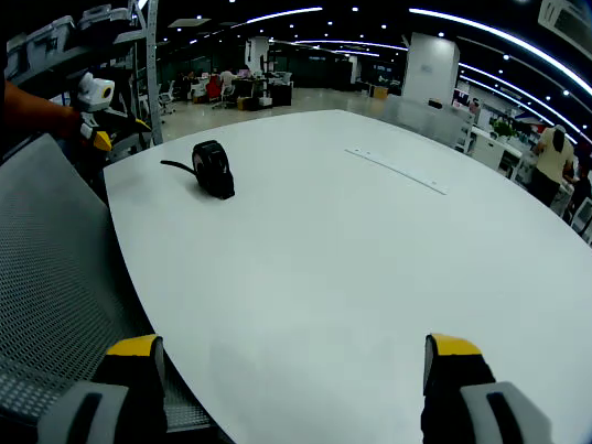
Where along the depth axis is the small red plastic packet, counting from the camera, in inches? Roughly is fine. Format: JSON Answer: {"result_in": null}
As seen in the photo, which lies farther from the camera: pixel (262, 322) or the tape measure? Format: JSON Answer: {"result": "tape measure"}
